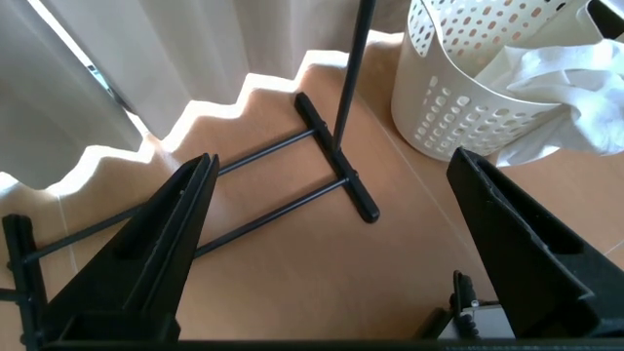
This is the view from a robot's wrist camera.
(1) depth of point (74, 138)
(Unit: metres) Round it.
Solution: Looks like 0.77 m.
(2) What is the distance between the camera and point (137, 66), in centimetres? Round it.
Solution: 66 cm, roughly.
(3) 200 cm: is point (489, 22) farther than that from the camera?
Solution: nope
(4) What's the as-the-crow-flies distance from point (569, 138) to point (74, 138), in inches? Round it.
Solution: Looks like 42 in.
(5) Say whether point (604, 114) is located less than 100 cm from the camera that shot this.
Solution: yep
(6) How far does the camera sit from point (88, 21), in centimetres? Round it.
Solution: That's 53 cm.
